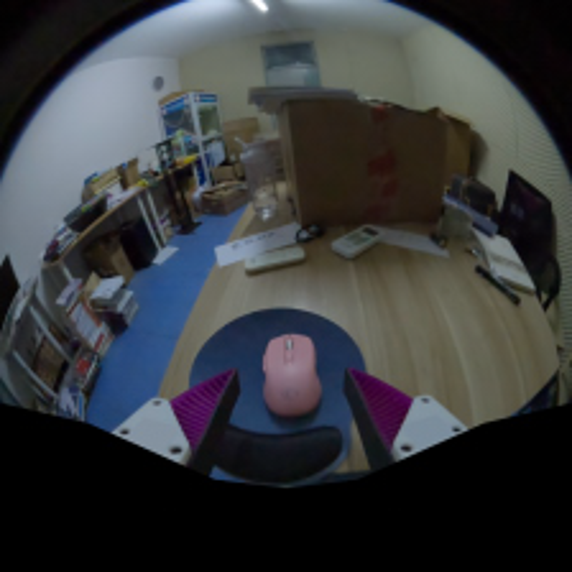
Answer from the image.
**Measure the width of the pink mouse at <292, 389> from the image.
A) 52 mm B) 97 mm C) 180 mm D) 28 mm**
A) 52 mm

